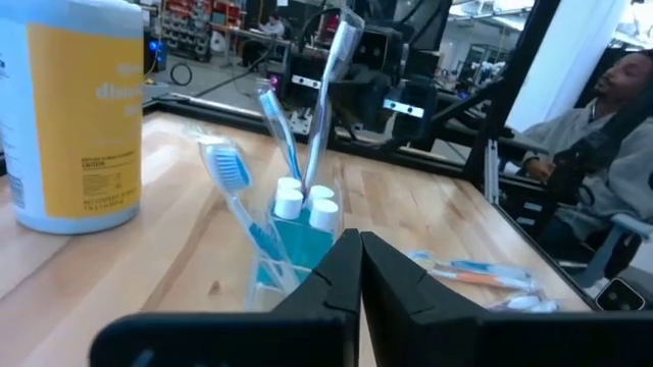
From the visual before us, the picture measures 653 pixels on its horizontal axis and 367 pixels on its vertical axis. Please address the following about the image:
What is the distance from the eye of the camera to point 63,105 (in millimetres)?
271

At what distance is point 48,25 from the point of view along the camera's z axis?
243 mm

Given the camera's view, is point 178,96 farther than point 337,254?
Yes

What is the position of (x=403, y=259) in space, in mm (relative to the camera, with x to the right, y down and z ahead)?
(19, 18, 83)

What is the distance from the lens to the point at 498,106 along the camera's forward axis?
70.0 cm

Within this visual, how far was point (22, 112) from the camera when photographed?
0.269 m

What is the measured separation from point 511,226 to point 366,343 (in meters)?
0.433

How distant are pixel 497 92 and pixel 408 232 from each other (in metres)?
0.413

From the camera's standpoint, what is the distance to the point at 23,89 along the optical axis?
10.24 inches

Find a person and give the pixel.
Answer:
(573, 126)

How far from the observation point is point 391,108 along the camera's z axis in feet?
1.257

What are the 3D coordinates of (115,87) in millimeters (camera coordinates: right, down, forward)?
(-189, -88, 290)

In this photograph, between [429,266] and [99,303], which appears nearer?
[99,303]

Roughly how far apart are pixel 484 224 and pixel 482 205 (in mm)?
99

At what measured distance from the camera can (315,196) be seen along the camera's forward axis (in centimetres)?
30.9

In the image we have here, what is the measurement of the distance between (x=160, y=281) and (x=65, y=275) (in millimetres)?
76

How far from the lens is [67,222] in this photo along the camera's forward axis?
31.5 cm

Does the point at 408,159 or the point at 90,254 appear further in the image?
the point at 408,159
